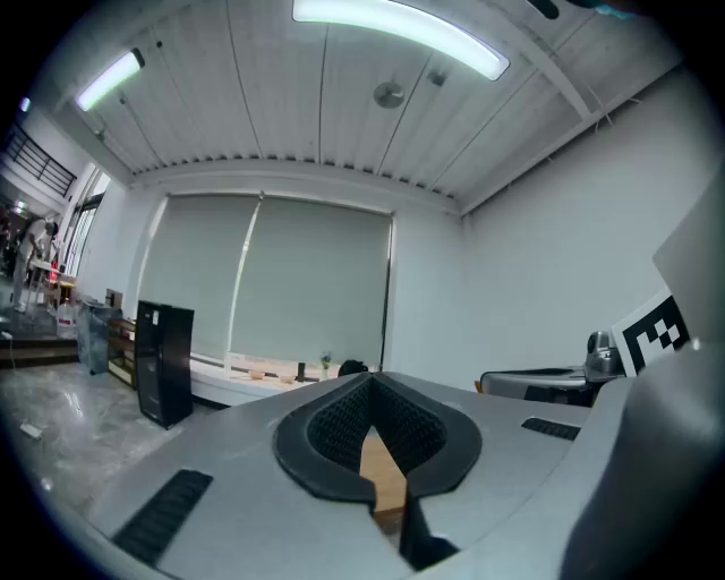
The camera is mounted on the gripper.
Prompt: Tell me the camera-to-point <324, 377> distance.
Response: 1.57 metres

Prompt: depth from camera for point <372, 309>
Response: 1.92 metres

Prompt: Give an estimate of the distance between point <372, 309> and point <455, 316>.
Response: 1.02 metres

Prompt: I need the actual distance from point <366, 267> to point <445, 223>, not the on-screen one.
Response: 1.24 metres

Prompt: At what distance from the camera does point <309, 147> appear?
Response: 1.48 metres

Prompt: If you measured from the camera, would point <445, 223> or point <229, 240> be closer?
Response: point <229, 240>

